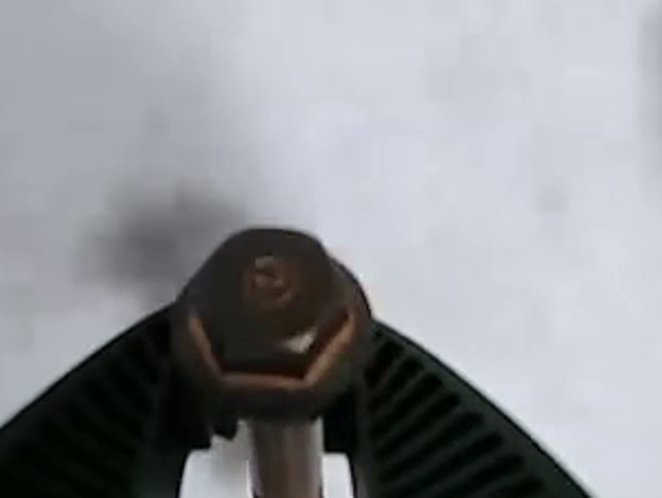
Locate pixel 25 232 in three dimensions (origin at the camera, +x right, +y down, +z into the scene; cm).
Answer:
(-4.1, -0.2, 13.3)

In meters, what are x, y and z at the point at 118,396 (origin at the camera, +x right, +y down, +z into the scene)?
(-0.023, 0.016, 0.110)

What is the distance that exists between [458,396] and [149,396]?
34 mm

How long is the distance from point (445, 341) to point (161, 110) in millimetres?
58

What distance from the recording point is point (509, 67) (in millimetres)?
119

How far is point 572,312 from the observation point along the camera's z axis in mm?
149

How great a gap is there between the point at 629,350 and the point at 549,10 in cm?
6.4

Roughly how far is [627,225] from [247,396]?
6.0 cm

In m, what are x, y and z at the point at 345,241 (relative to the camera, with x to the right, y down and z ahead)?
(0.002, -0.001, 0.137)

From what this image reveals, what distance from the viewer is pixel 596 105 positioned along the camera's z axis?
0.404 feet

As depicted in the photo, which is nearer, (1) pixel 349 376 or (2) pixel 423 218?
(1) pixel 349 376

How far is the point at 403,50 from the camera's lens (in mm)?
116

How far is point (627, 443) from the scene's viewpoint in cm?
17.2

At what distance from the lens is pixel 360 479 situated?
4.03 inches

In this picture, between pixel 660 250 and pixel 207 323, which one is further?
pixel 660 250

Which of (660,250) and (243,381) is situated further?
(660,250)

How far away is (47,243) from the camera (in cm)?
13.4

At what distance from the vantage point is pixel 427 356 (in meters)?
0.120

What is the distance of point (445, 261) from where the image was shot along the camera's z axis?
0.461 feet

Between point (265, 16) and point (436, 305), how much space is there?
0.178ft
